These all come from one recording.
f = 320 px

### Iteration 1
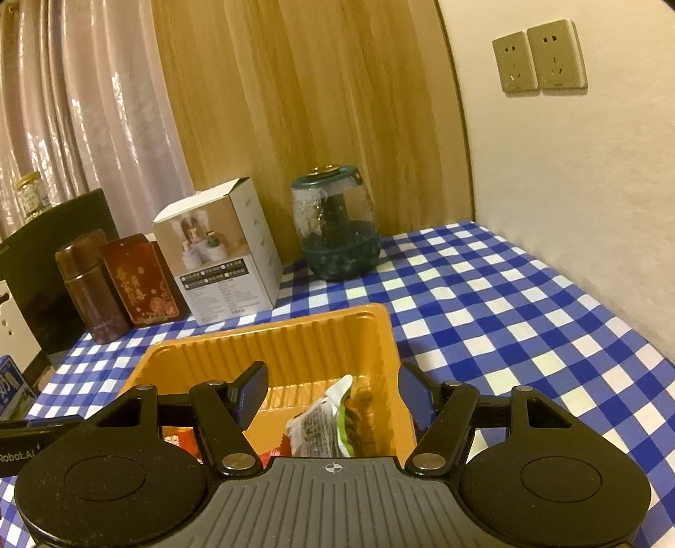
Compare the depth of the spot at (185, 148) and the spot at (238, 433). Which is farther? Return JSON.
{"value": "spot at (185, 148)"}
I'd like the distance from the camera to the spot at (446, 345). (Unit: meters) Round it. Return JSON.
{"value_m": 0.32}

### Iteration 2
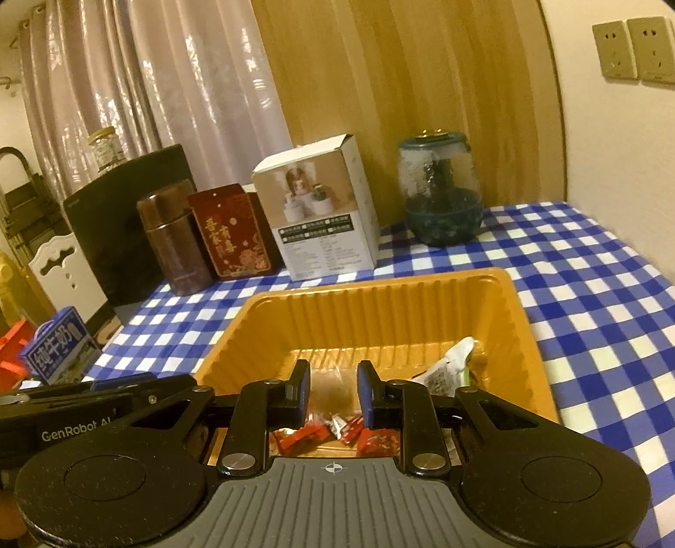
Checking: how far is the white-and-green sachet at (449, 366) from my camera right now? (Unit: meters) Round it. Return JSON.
{"value_m": 0.23}

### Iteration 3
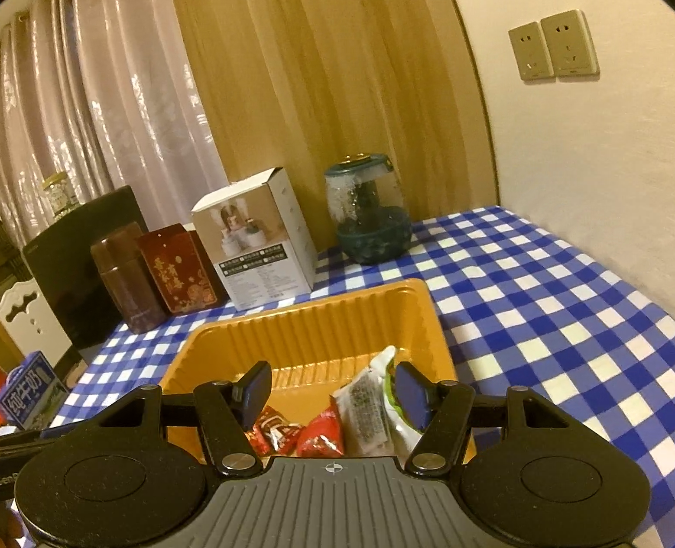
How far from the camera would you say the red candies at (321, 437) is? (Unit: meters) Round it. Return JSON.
{"value_m": 0.21}

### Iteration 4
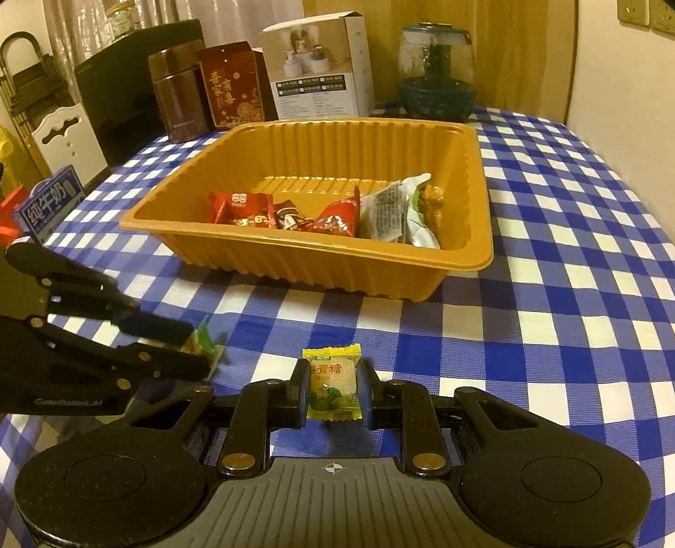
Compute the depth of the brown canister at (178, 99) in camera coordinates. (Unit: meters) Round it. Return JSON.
{"value_m": 0.48}
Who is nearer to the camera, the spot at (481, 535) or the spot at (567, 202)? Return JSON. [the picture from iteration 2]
{"value": "spot at (481, 535)"}

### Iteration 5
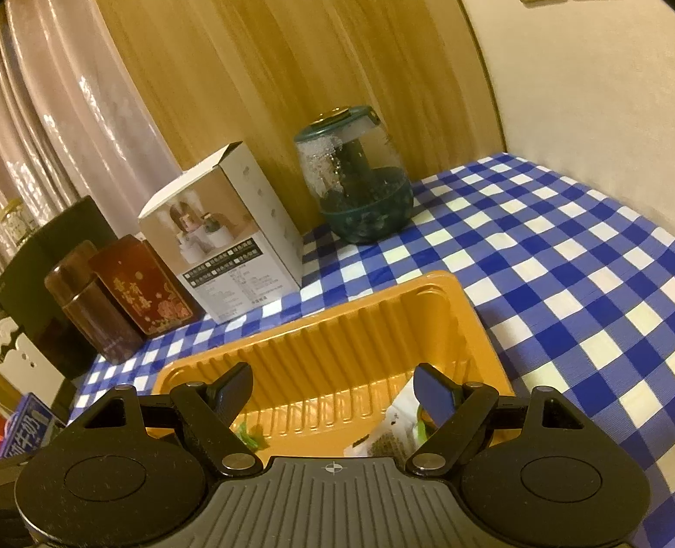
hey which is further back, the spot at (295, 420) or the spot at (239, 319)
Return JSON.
{"value": "spot at (239, 319)"}
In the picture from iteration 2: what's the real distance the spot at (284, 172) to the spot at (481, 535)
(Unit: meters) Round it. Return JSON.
{"value_m": 0.43}
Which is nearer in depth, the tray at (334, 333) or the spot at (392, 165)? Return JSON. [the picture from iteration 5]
{"value": "tray at (334, 333)"}
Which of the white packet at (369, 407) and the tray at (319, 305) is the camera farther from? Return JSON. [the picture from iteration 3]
{"value": "tray"}
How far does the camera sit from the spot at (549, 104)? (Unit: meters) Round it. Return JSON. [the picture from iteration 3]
{"value_m": 0.34}
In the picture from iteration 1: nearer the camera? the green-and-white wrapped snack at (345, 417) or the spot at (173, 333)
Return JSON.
{"value": "green-and-white wrapped snack at (345, 417)"}
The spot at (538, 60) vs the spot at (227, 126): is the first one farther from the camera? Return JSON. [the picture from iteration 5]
{"value": false}
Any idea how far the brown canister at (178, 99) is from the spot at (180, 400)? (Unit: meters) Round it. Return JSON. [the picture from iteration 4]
{"value_m": 0.58}
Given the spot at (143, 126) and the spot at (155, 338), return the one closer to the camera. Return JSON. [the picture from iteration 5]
{"value": "spot at (155, 338)"}
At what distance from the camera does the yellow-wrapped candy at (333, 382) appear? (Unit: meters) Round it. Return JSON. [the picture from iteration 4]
{"value_m": 0.13}
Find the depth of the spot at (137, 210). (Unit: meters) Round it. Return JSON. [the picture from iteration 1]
{"value_m": 1.29}
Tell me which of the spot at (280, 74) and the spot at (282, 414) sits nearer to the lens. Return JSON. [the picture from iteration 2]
{"value": "spot at (282, 414)"}
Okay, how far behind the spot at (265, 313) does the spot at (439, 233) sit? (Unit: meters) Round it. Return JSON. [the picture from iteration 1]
{"value_m": 0.12}
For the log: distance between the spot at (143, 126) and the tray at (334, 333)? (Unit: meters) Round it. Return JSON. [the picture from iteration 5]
{"value_m": 1.34}
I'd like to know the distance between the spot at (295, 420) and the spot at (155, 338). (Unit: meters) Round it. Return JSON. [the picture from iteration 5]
{"value_m": 0.33}
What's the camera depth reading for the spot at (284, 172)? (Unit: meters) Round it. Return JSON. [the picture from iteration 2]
{"value_m": 0.41}
